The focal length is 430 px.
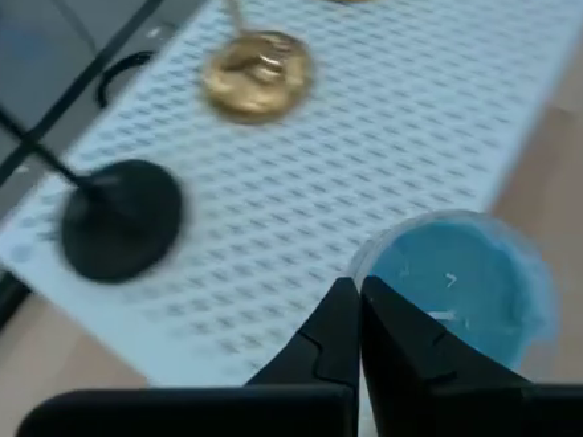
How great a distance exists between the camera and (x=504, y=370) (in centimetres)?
6.1

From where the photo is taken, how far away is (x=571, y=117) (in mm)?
364

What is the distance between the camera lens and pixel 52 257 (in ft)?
0.741

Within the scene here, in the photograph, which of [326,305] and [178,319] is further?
[178,319]

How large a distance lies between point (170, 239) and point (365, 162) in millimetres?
105

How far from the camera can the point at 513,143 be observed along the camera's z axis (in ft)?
0.694

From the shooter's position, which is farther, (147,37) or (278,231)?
(147,37)

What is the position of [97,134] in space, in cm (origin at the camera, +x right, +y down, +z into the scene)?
(-11.3, -4.9, 25.4)

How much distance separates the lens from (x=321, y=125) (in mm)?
233

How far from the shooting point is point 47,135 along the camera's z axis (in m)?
1.603

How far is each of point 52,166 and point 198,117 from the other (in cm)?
9.2

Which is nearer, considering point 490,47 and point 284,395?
point 284,395

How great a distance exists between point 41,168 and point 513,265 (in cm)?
171.5

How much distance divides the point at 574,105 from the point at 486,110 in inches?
8.44

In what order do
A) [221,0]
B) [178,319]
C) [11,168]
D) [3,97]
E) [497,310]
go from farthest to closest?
[3,97] → [11,168] → [221,0] → [178,319] → [497,310]

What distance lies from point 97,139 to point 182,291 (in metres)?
0.111

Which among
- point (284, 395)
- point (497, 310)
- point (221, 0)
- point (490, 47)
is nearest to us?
point (284, 395)

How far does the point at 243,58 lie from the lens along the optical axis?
0.778 ft

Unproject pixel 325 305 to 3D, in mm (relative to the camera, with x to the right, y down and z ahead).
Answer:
(7, 18, 88)

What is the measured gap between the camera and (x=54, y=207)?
0.238m

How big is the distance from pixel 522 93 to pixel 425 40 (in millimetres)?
63

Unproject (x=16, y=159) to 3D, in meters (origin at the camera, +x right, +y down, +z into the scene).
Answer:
(-0.987, -0.212, 1.579)

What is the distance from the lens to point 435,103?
0.747ft
